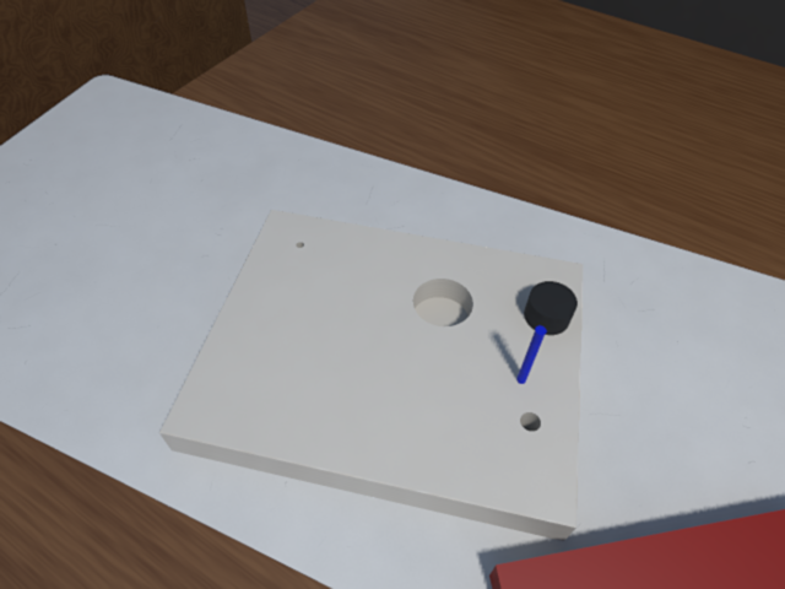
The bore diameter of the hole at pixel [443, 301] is 3.1 cm.
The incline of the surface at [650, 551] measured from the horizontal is 11°.
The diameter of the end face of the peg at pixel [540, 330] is 0.5 cm.
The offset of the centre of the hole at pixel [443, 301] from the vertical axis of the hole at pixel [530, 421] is 7.5 cm.
